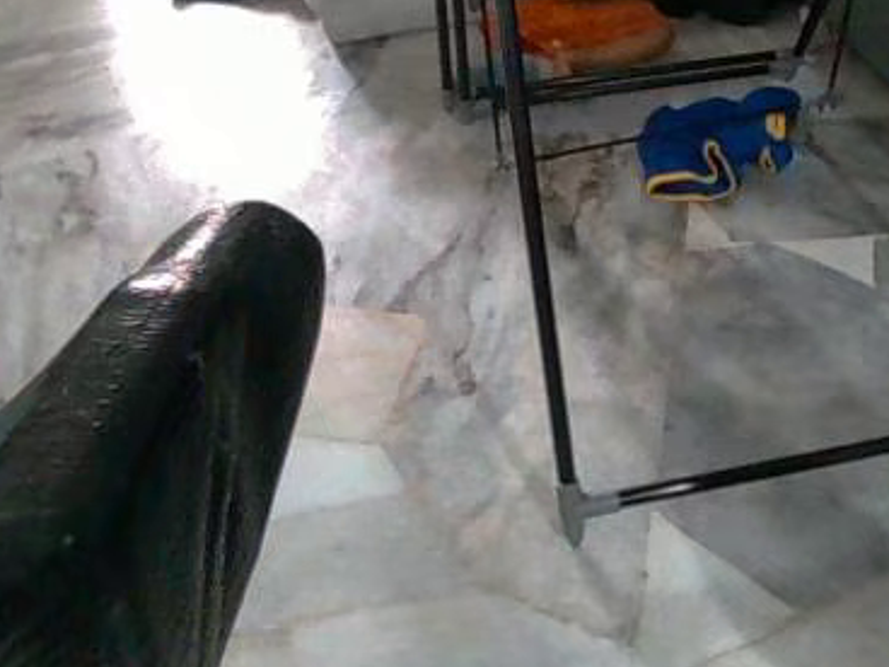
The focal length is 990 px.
Edge to edge, the blue cloth spans 0.7 feet.
In this image, the depth of the blue cloth is roughly 4.6 feet.
